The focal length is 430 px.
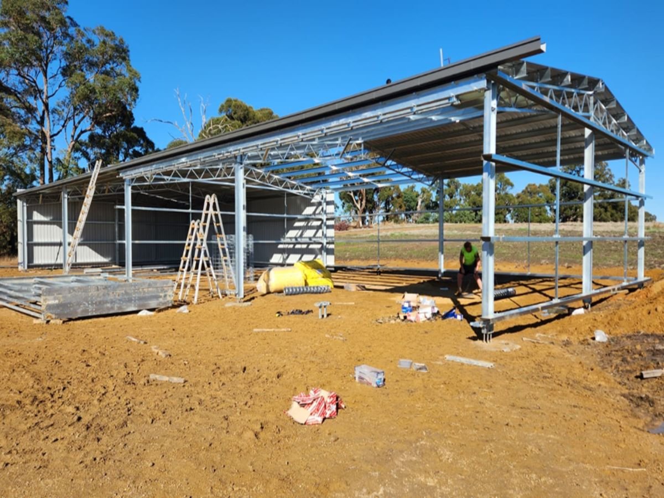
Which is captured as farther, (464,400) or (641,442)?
(464,400)

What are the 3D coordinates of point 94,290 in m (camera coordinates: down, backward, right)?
(0.93, -9.63, -5.36)

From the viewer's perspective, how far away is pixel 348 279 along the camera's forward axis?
1767cm

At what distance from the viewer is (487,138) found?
6.88m

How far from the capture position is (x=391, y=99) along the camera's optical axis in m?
8.70

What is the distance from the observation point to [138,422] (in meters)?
4.17

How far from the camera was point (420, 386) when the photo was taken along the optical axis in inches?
203

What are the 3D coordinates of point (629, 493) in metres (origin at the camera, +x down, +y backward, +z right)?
(1.71, -2.98, 2.08)

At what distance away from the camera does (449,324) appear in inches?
338

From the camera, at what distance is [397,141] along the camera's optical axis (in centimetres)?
1287

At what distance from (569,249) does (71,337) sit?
2522 centimetres

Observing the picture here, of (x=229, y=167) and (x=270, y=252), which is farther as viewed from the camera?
(x=270, y=252)

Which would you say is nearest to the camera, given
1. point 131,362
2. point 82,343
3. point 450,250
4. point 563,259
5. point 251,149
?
point 131,362

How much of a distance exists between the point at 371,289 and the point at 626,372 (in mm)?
9183

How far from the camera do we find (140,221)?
26.0 meters

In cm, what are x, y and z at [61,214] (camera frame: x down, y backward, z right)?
(-193, -2419, -1534)

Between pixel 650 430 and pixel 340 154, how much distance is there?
33.7 feet

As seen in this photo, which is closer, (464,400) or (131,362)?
(464,400)

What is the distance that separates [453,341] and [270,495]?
5000 mm

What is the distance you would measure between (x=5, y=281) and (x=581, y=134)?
15556mm

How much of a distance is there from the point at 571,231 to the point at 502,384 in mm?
27173

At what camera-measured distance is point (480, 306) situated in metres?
10.7

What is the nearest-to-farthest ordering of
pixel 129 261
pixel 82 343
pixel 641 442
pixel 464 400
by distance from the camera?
pixel 641 442
pixel 464 400
pixel 82 343
pixel 129 261
